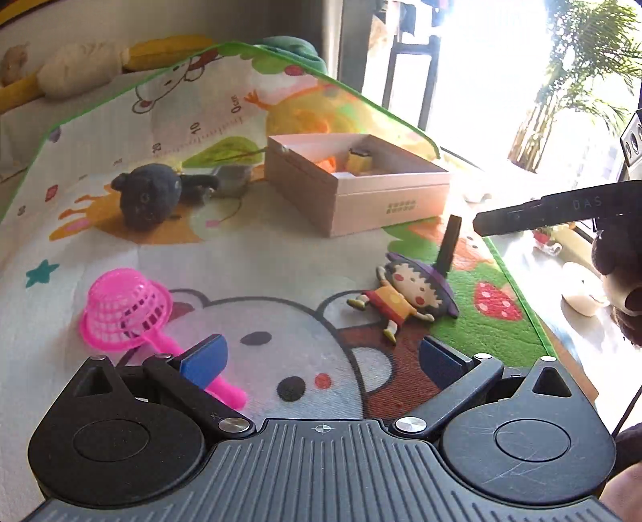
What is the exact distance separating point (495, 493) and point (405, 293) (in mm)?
211

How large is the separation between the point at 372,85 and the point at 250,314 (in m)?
3.662

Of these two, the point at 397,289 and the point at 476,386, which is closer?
the point at 476,386

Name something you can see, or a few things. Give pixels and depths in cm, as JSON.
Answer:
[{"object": "round plush animal", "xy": [147, 196], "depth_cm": 27.1}, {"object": "plastic toy strainer", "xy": [122, 317], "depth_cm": 17.5}]

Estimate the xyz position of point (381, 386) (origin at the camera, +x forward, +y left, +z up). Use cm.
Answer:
(18.4, -3.9, -8.0)

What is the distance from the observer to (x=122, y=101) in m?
0.578

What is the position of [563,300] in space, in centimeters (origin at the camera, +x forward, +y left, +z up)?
(118.5, -125.5, -18.6)

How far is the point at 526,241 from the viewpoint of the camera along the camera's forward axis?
5.310 feet

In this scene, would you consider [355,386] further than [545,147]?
No

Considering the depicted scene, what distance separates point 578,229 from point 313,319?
2.152m

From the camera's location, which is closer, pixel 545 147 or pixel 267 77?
pixel 267 77

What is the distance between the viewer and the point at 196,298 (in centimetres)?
23.0

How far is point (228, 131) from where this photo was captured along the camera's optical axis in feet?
1.867

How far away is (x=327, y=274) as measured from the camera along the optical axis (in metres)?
0.276

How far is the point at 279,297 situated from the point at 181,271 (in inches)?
3.82

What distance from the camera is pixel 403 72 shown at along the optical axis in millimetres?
2708

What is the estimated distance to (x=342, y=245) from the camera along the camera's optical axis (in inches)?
12.56

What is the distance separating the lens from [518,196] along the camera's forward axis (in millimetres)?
1598
